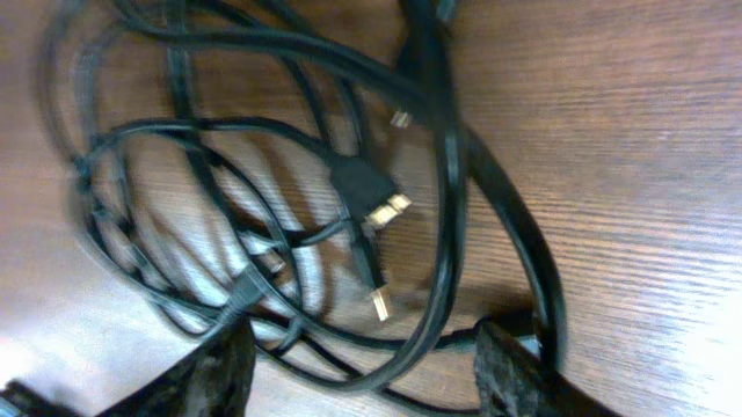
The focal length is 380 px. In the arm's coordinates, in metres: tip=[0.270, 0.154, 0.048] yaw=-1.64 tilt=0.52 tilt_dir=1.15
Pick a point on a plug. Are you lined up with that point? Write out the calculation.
Plug: pixel (365, 184)
Going straight down, the gripper lands at: (442, 261)
Error right in the image: about -0.030 m
Error up in the image: about 0.029 m
Image right, in the arm's axes = (cos(yaw), sin(yaw)) = (cos(-1.64), sin(-1.64)) = (-0.069, -0.998)
Image up, in the arm's axes = (-sin(yaw), cos(yaw)) = (0.998, -0.069)
Move = error right * image right + error up * image up = -0.030 * (-0.069, -0.998) + 0.029 * (0.998, -0.069) = (0.031, 0.028) m
Target = tip + move = (0.270, 0.154) + (0.031, 0.028) = (0.301, 0.182) m
Length of the move = sqrt(0.031^2 + 0.028^2) = 0.042 m
Lined up (within 0.02 m)? 0.042 >= 0.02, so no
